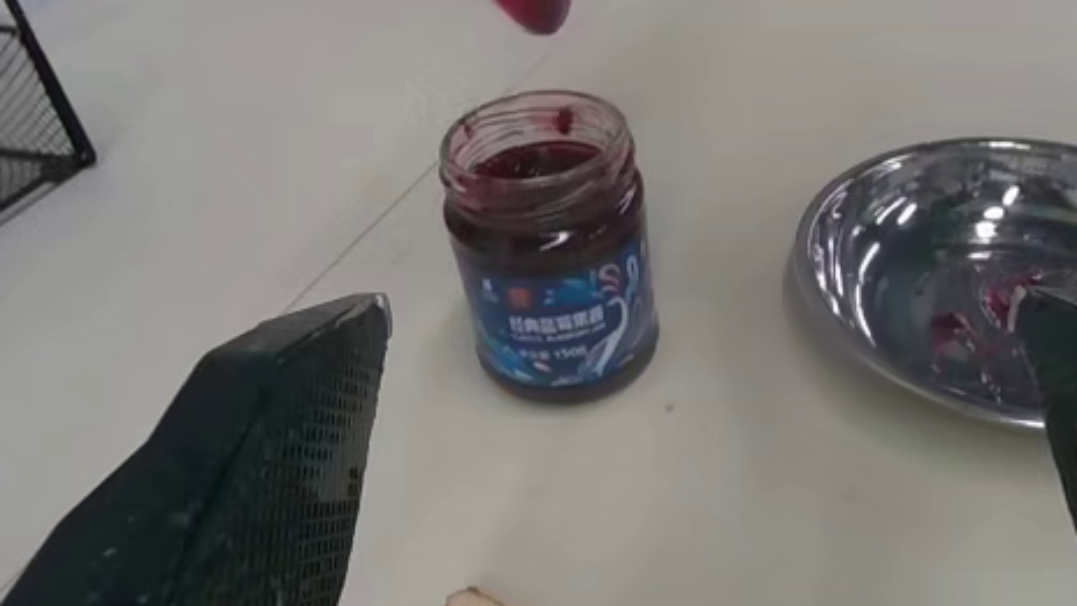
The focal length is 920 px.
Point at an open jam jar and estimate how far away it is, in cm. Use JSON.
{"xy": [548, 244], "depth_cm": 23.2}
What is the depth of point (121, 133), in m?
0.437
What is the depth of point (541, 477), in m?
0.249
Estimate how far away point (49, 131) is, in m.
0.444
